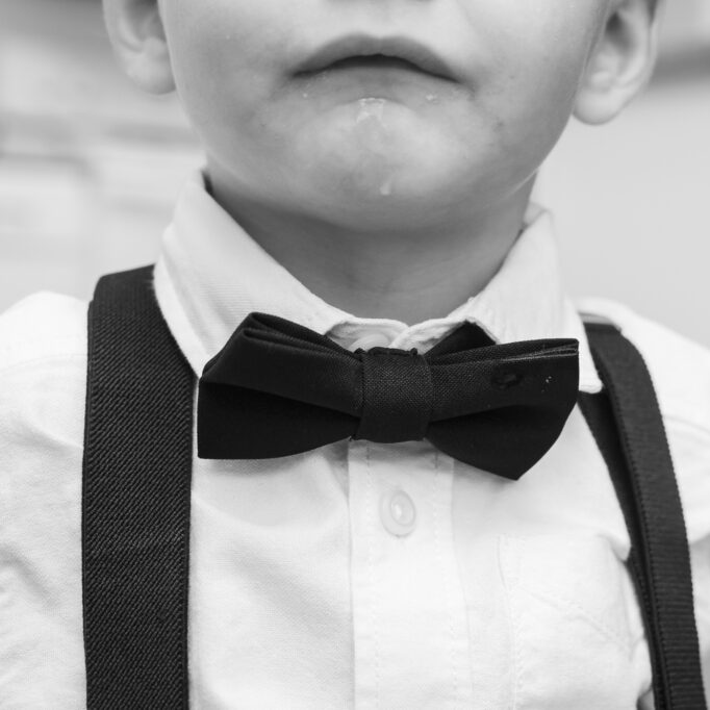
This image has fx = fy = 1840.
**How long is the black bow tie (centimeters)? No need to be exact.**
9

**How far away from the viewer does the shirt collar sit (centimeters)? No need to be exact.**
46

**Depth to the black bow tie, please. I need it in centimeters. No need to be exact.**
44

